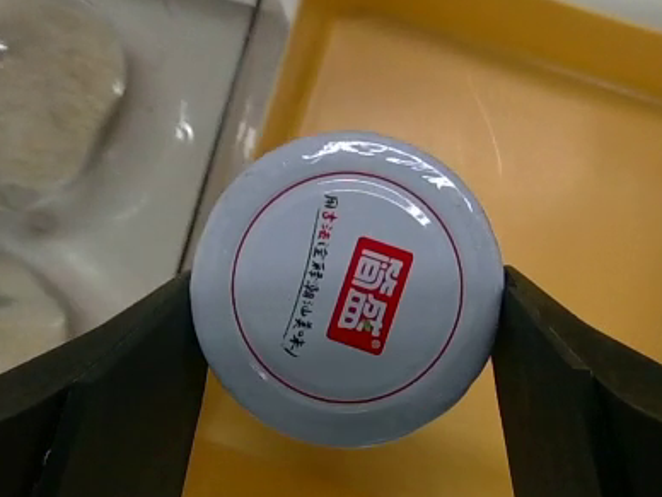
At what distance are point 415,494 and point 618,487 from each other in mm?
213

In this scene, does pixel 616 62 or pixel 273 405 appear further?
pixel 616 62

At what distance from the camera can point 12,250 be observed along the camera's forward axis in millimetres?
283

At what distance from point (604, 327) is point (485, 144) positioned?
8.6 centimetres

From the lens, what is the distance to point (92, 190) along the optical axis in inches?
11.08

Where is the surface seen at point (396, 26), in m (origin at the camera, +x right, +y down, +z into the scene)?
(0.027, -0.092, 0.273)

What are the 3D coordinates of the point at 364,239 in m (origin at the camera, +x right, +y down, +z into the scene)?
(0.006, -0.002, 0.126)

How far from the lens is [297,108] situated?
273 mm

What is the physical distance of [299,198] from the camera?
0.417 feet

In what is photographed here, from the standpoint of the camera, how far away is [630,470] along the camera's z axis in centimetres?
6.4

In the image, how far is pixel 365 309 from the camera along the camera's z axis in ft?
0.42

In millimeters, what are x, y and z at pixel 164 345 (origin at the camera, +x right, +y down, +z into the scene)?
(-28, 16, 119)

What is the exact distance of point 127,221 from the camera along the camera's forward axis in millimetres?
280

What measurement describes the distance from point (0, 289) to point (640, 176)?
0.24 metres

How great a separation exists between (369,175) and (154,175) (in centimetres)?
17.3

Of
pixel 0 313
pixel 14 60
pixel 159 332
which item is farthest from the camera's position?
pixel 0 313

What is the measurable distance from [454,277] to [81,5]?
18.1cm

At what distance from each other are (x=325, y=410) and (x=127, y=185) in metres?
0.18

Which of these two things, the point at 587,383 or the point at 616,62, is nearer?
the point at 587,383

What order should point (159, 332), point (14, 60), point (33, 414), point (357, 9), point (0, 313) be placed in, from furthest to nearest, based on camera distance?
point (357, 9), point (0, 313), point (14, 60), point (159, 332), point (33, 414)

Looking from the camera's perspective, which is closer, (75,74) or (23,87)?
(23,87)

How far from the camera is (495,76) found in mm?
271

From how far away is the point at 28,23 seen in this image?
20.8 centimetres
